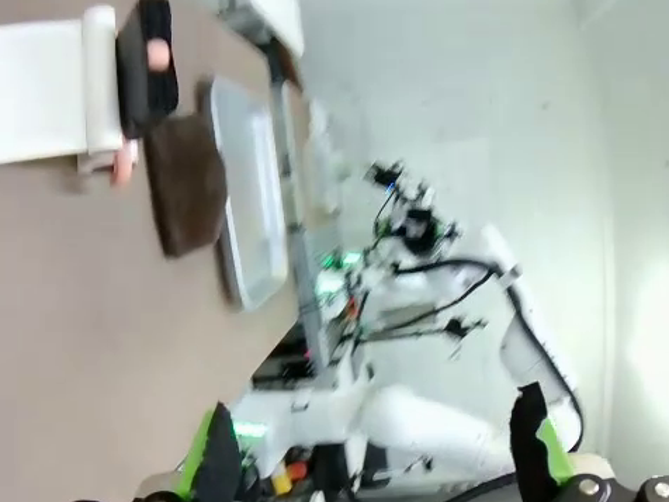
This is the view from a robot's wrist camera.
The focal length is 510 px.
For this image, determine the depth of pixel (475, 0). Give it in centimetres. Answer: 364.7 centimetres
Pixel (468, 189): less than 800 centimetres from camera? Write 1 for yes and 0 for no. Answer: 1
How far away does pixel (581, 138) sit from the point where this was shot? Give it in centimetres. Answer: 366.1 centimetres
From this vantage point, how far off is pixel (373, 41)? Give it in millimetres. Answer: 3987 millimetres
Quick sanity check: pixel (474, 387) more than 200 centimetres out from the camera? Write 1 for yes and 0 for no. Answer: 1
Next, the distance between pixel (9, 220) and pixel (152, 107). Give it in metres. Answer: 0.148 metres
